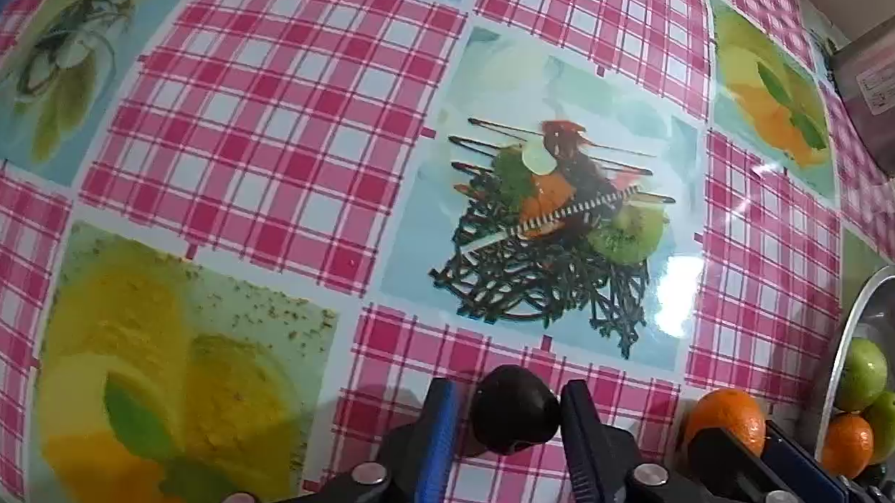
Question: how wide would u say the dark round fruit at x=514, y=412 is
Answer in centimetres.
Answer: about 2.6 centimetres

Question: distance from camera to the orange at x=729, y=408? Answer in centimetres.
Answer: about 13.4 centimetres

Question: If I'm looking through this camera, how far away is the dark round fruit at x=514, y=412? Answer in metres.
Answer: about 0.119 metres

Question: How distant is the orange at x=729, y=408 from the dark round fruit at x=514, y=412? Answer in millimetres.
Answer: about 78 millimetres

